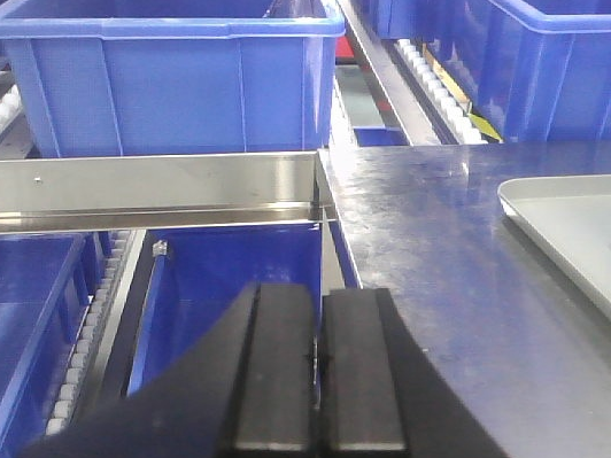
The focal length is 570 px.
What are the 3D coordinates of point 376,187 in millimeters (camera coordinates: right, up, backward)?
(65, 38, -522)

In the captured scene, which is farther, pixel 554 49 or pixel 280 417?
pixel 554 49

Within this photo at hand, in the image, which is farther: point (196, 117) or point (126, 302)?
point (126, 302)

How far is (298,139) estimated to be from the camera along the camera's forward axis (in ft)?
2.06

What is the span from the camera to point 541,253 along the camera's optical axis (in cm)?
42.3

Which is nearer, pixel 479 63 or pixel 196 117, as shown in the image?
pixel 196 117

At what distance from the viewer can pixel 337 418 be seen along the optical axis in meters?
0.08

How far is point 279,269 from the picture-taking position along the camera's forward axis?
1.25 m

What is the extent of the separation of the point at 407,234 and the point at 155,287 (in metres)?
0.67

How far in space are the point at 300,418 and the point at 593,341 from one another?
316 millimetres

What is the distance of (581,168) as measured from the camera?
1.866 ft

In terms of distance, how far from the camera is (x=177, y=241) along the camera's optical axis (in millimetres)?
1154

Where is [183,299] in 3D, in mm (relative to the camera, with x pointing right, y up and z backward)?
(-258, -147, -1220)

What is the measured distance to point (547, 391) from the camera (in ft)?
1.01

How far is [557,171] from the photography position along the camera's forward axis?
0.56 metres

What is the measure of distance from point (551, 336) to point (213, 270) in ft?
3.00

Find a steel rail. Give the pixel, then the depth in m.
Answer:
(134, 186), 0.635 m

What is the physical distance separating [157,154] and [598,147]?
47.9cm
